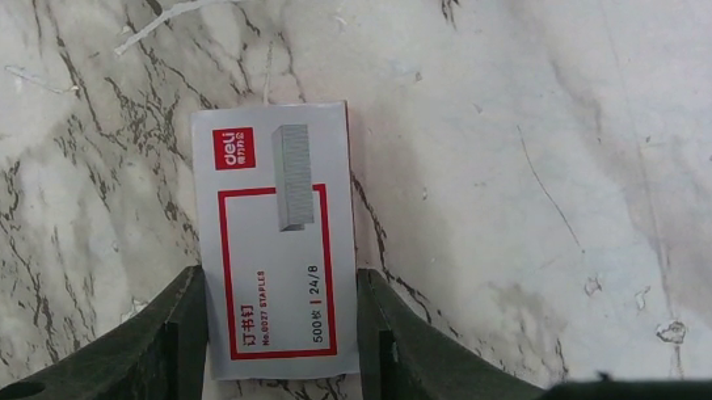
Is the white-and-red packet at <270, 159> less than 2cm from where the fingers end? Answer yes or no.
no
